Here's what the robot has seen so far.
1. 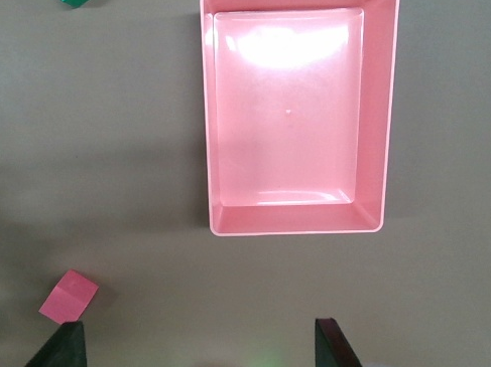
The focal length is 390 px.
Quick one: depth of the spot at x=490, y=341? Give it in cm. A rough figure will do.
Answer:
73cm.
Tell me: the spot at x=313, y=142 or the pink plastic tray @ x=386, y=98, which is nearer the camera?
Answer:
The pink plastic tray @ x=386, y=98.
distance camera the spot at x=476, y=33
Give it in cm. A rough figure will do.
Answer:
58cm.
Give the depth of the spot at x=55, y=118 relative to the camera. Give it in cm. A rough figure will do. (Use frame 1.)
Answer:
60cm.
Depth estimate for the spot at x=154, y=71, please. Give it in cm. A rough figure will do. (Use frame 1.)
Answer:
58cm.
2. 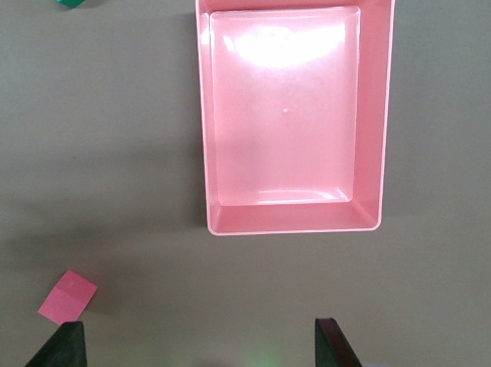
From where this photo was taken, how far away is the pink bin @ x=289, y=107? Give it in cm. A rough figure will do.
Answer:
60cm.
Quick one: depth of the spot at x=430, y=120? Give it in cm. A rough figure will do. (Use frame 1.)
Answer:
62cm.
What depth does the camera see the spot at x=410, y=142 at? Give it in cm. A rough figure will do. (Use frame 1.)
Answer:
62cm.
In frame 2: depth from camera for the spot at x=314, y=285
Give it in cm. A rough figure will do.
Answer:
69cm.
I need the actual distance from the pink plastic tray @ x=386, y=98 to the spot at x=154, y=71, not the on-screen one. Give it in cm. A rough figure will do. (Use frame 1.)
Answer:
33cm.
